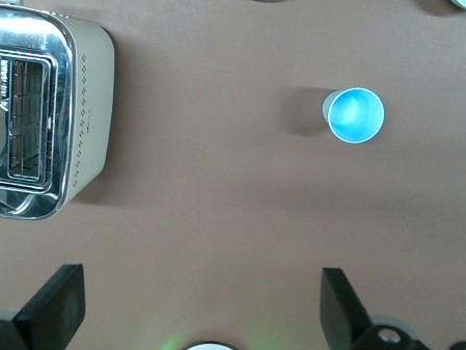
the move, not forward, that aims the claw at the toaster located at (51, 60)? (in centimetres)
left by 18.8, then up by 12.3
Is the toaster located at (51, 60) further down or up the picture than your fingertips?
up
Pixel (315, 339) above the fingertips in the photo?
no
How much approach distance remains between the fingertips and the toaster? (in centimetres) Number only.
29.5
